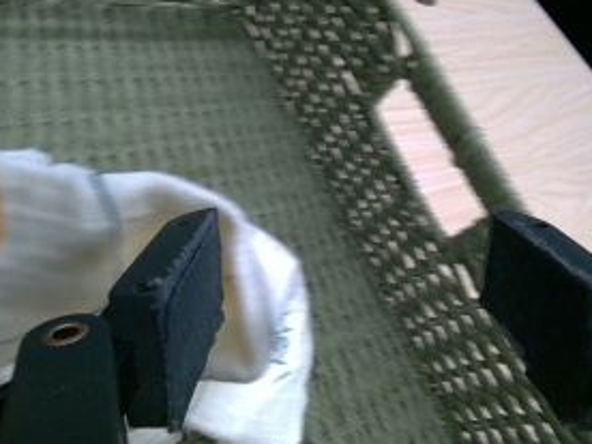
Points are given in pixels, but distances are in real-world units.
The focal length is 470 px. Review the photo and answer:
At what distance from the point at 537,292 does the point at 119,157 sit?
22.6 centimetres

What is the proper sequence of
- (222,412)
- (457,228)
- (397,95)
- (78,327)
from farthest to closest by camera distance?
(397,95), (457,228), (222,412), (78,327)

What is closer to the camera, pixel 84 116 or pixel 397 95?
pixel 84 116

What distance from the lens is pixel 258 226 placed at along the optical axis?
10.61 inches

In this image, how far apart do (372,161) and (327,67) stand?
6.4cm

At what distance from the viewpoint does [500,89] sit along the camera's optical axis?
0.48 m

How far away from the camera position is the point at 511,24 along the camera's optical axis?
564 mm

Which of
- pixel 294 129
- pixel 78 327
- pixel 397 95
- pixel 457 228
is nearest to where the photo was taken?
pixel 78 327

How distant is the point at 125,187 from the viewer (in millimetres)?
117

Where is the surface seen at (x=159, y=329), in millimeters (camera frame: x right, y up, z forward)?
(-20, -16, 69)

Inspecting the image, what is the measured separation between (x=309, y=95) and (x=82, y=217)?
207mm

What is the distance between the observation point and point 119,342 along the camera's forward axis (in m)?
0.07

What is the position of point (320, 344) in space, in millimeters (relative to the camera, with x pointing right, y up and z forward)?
(14, -66, 253)

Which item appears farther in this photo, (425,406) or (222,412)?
(425,406)

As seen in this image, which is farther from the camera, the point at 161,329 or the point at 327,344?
the point at 327,344

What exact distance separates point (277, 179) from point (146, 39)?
12.3cm

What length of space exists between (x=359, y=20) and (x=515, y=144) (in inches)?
10.50

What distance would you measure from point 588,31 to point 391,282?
4.324 feet

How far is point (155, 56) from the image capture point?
0.29m

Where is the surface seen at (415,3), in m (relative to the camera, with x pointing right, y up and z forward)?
(0.128, 0.235, 0.489)

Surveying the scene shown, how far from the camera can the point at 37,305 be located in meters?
0.13

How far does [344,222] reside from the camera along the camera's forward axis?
29.6 cm

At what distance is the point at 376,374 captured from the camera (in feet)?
0.85
